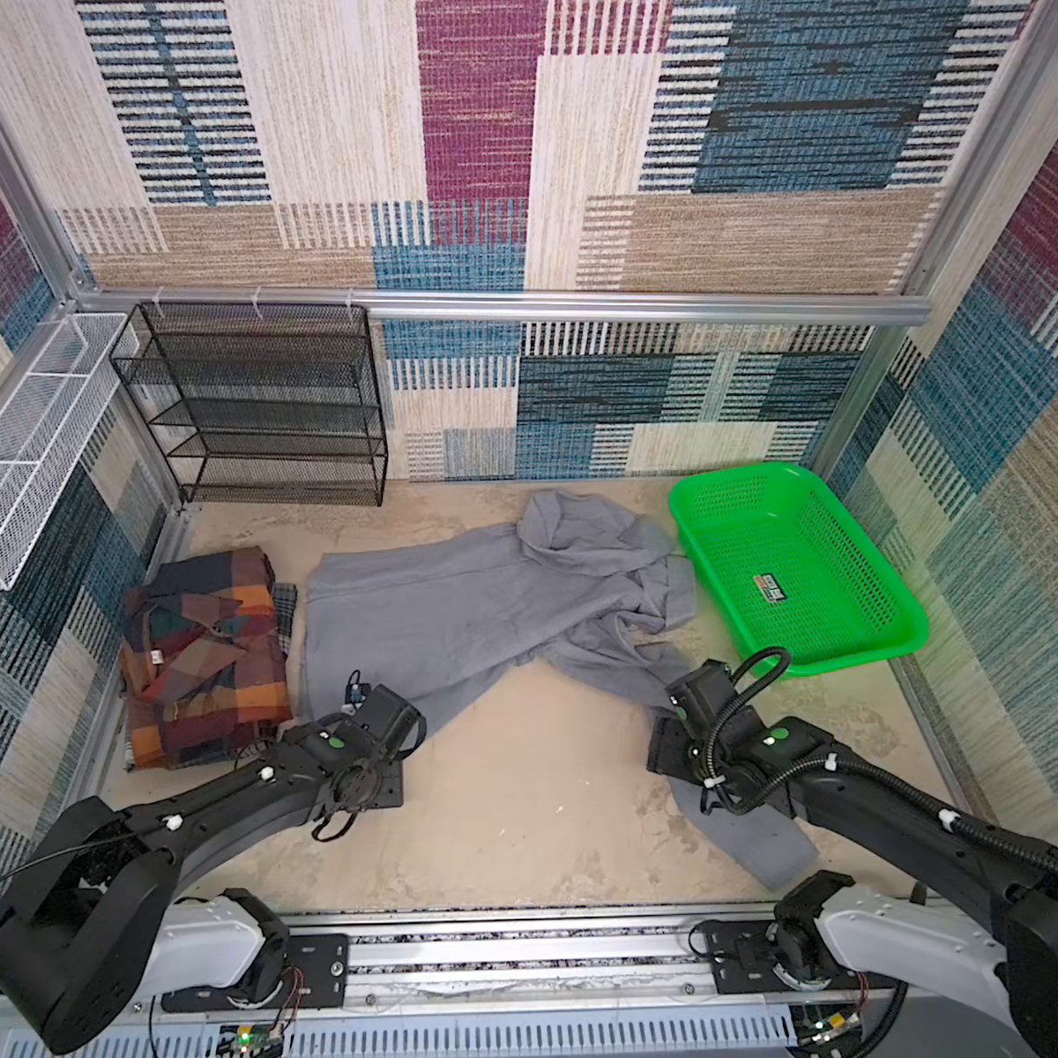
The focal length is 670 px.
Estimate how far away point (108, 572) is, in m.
1.06
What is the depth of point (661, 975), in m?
0.75
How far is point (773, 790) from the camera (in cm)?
60.0
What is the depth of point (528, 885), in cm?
81.0
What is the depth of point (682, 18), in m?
0.72
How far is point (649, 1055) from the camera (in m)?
0.71
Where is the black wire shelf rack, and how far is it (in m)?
(242, 405), 1.132 m
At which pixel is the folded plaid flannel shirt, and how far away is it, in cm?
(205, 637), 91.7 cm
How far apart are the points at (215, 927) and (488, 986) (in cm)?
32.8
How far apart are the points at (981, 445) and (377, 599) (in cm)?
86.5
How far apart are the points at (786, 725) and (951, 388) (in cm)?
60.1
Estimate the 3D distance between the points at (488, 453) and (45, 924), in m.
0.94
